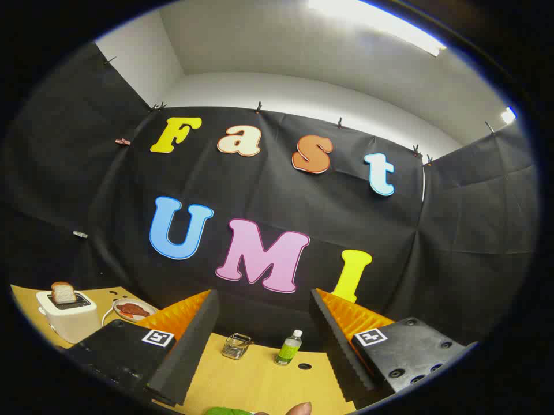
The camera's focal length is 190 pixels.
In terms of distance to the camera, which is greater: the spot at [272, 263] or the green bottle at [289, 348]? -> spot at [272, 263]
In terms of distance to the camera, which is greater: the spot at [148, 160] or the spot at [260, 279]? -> spot at [148, 160]
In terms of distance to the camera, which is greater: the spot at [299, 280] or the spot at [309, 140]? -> spot at [309, 140]
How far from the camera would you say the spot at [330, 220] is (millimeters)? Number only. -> 774
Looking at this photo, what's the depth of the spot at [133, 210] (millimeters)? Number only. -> 803
